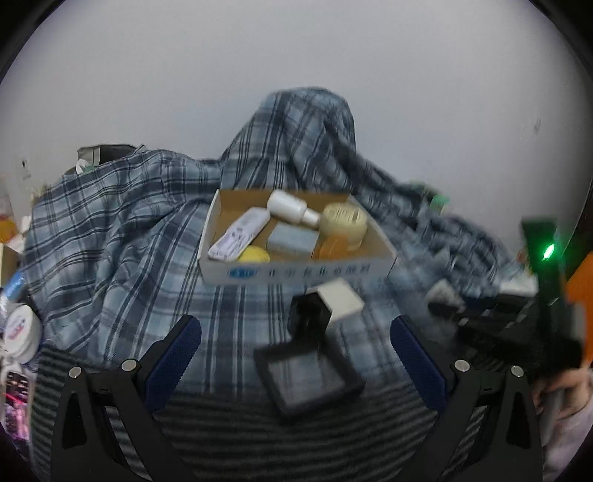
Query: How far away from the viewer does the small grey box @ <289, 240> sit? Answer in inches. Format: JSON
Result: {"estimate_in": 12.1}
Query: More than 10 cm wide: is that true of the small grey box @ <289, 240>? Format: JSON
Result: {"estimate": false}
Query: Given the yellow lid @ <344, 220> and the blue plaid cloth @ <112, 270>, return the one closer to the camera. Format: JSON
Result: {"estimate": "blue plaid cloth"}
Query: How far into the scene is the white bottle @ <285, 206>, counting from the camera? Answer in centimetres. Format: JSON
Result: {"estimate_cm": 35.9}
